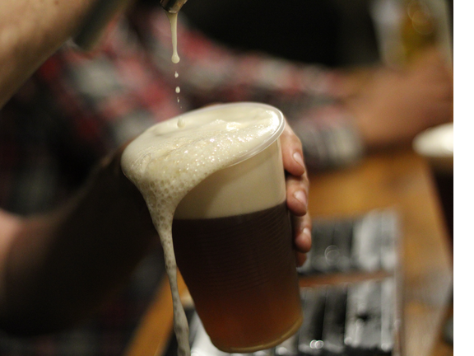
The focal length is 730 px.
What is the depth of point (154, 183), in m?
0.38
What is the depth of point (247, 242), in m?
0.40
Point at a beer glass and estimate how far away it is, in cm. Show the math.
Pixel: (242, 251)
Edge pixels: (239, 103), (244, 350)
Apparent size = √((244 - 239)² + (350 - 103)²) = 247 px
Physical size ≈ 14.0 cm
Depth = focal length · physical size / apparent size = 730 · 14.0 / 247 = 41.4 cm
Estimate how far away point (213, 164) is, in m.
0.38
